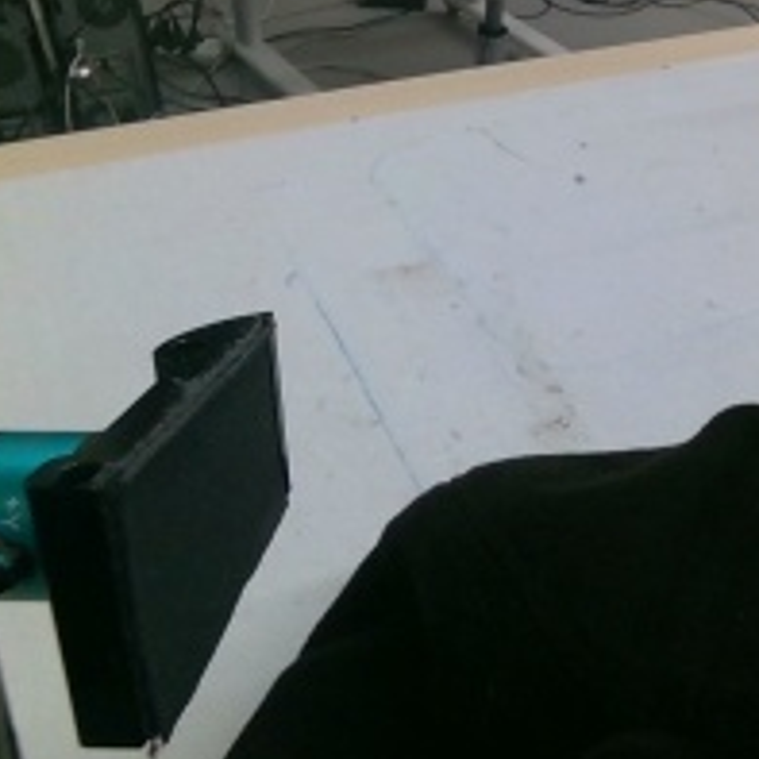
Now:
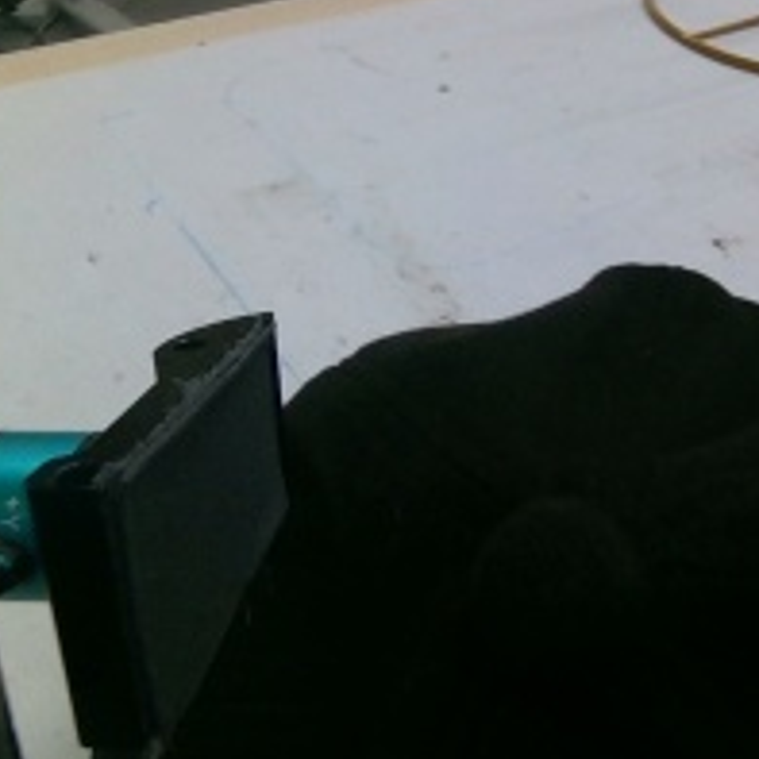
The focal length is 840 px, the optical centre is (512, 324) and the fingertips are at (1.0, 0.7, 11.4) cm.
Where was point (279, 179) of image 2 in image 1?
[412, 261]
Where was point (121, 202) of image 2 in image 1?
[265, 273]
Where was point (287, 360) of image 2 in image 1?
[403, 448]
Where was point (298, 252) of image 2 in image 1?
[423, 338]
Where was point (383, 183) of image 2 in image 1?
[511, 273]
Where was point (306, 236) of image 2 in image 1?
[432, 323]
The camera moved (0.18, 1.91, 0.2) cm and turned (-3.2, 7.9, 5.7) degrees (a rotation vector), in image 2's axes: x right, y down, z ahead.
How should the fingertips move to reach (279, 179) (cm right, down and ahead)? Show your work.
Same point in image 1: (412, 261)
Lens distortion: small
With the camera's turn undone = (412, 261) rotated by (3.2, -7.9, -5.7) degrees = (283, 228)
Disparity in y = 228 - 179 = 49 px
Pixels from centre = 228 - 324 = -96 px
Depth = (focal length × move down - pixels from centre × move ahead) / disparity = (840 × 1.91 - (-96) × 0.2) / 49 = (1604.4 - (-19.2)) / 49 = 1623.6 / 49 = 33.1 cm
Right of the camera = (x - centre x) × depth / focal length = (279 - 512) × 33.1 / 840 = -9.2 cm
Down from the camera = (y - centre y) × depth / focal length = (179 - 324) × 33.1 / 840 = -5.7 cm
From the fingertips = (right, down, depth) - fingertips = (-9.2, -5.7, 33.1) - (1.0, 0.7, 11.4) = (-10.2, -6.4, 21.7) cm
Would closing now pinch that exact spot? no
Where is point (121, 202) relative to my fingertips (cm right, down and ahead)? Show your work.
Same point in image 1: (265, 273)
Lens distortion: small
With the camera's turn undone = (265, 273) rotated by (3.2, -7.9, -5.7) degrees = (125, 254)
Disparity in y = 254 - 202 = 52 px
Pixels from centre = 254 - 324 = -70 px
Depth = (focal length × move down - pixels from centre × move ahead) / disparity = (840 × 1.91 - (-70) × 0.2) / 52 = (1604.4 - (-14)) / 52 = 1618.4 / 52 = 31.1 cm
Right of the camera ≈ -14.6 cm
Down from the camera ≈ -4.5 cm
From the fingertips = (right, down, depth) - fingertips = (-14.6, -4.5, 31.1) - (1.0, 0.7, 11.4) = (-15.6, -5.2, 19.7) cm
Would closing now pinch that exact spot? no
